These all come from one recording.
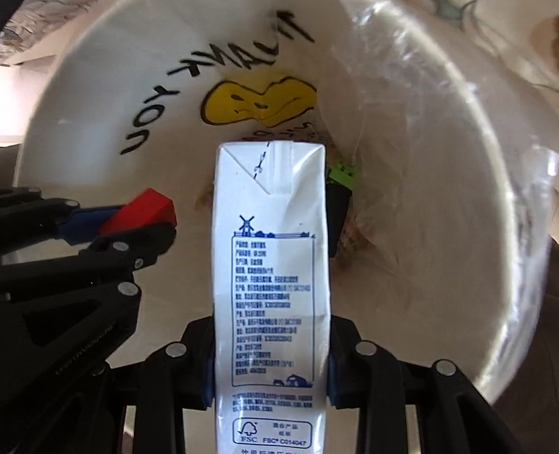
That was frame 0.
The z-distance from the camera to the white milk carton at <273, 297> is 8.3 centimetres.
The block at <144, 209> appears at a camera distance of 13.0 centimetres.
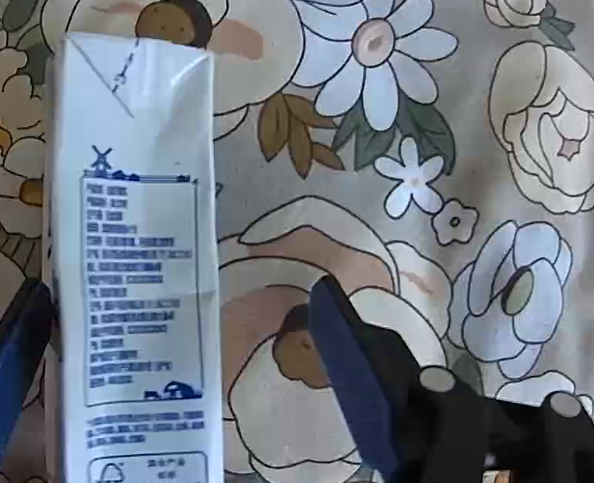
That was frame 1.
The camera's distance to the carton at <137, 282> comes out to 9.9 centimetres.
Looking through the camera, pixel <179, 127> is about 10.5 centimetres away.
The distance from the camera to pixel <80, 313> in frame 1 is 9.3 centimetres.
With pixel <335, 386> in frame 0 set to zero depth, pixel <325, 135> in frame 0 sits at 17.4 centimetres.
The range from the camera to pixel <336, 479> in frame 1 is 13.7 centimetres.
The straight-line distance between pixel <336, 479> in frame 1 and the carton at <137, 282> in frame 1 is 9.0 centimetres.
